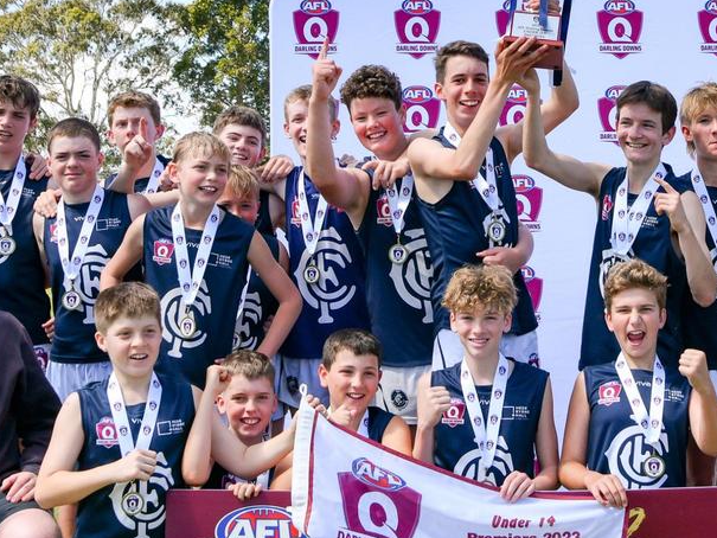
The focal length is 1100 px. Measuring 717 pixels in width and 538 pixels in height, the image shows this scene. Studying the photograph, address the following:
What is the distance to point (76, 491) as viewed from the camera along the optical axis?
4148mm

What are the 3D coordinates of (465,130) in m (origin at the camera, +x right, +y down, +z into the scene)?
(0.49, -0.63, 4.97)

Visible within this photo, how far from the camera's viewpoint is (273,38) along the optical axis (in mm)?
6877

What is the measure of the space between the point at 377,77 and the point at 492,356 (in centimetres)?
143

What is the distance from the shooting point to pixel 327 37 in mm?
7057

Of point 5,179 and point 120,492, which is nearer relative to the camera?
point 120,492

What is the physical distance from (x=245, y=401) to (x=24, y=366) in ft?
2.94

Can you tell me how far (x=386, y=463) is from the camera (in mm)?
3953

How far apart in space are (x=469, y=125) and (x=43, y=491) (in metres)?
2.28

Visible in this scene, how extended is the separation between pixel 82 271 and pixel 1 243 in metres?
0.50

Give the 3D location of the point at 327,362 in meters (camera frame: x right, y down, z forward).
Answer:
(-0.12, 0.38, 4.54)

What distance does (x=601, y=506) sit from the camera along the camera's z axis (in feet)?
12.9

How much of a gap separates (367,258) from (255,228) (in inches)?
23.4

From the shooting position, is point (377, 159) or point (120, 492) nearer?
point (120, 492)

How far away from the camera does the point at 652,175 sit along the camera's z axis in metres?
4.93

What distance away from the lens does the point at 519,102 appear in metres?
6.99

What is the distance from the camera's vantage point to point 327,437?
3.93m

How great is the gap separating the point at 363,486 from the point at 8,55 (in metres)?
30.5

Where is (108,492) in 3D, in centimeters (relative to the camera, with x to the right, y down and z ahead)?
(-92, 82, 420)

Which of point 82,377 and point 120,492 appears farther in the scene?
point 82,377

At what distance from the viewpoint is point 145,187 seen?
611cm
